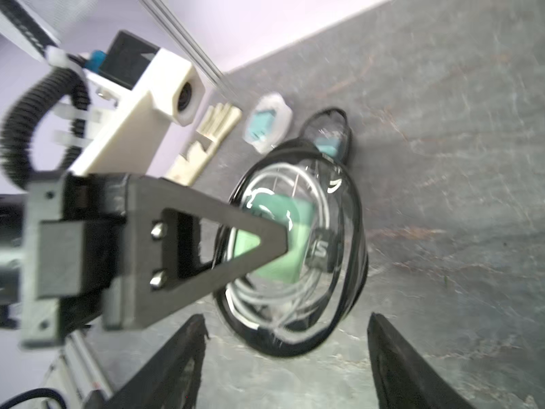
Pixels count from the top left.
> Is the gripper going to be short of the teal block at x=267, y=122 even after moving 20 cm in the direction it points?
Yes.
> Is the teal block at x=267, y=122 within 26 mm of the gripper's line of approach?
No.
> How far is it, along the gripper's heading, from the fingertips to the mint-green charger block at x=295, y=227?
3.6 cm forward.
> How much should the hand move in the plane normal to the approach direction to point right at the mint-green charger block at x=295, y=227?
0.5 cm right and 2.4 cm up.
